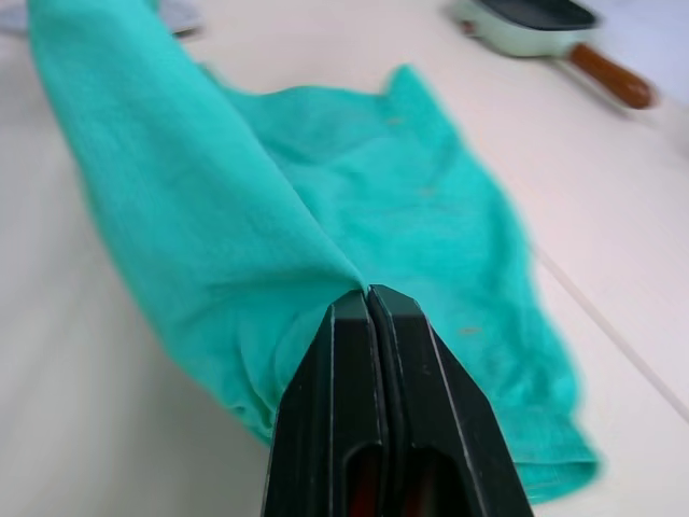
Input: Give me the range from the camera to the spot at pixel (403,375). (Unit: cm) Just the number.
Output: 6
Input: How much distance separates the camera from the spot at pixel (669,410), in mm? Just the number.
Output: 232
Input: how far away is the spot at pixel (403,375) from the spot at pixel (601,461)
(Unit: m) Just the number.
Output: 0.20
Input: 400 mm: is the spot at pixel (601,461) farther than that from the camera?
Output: No.
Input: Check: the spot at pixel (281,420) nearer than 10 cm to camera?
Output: Yes.
